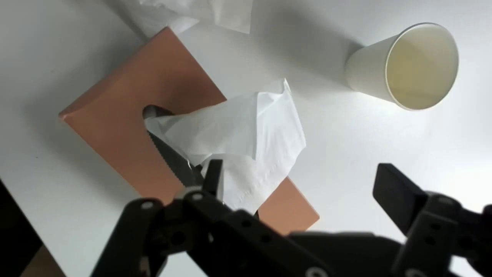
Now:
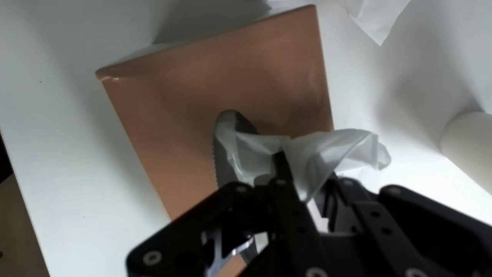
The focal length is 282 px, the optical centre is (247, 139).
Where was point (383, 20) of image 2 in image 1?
[241, 17]
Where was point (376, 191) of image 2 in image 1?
[322, 138]
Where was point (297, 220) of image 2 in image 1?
on the gripper
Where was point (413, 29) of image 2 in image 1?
[279, 13]
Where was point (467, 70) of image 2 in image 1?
[334, 24]
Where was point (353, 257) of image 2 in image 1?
on the gripper
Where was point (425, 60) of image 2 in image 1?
[300, 30]
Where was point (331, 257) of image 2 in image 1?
on the gripper
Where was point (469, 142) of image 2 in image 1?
[357, 70]
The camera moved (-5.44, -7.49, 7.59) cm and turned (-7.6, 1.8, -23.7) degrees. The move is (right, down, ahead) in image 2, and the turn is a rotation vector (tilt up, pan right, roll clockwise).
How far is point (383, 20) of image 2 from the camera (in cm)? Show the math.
Same point in image 1: (241, 17)
Lens distortion: small
Corrected for the turn = (241, 17) rotated by (7.6, -1.8, 23.7) degrees = (293, -22)
Shift in x = 293 - 383 = -90 px
Pixels from centre = 293 - 247 = 46 px
Depth = (focal length * move right - pixels from centre * move ahead) / shift = (282 * (-5.44) - 46 * 7.59) / (-90) = (-1534.08 - 349.14) / (-90) = -1883.22 / (-90) = 20.9 cm
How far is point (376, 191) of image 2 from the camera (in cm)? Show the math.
Same point in image 1: (322, 138)
Lens distortion: small
Corrected for the turn = (322, 138) rotated by (7.6, -1.8, 23.7) degrees = (315, 130)
Shift in x = 315 - 376 = -61 px
Pixels from centre = 315 - 247 = 68 px
Depth = (focal length * move right - pixels from centre * move ahead) / shift = (282 * (-5.44) - 68 * 7.59) / (-61) = (-1534.08 - 516.12) / (-61) = -2050.2 / (-61) = 33.6 cm
